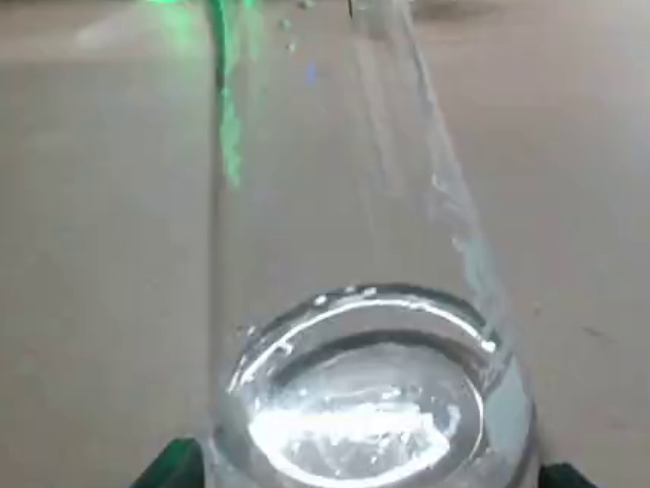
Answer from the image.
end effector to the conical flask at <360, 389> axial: 0.007m.
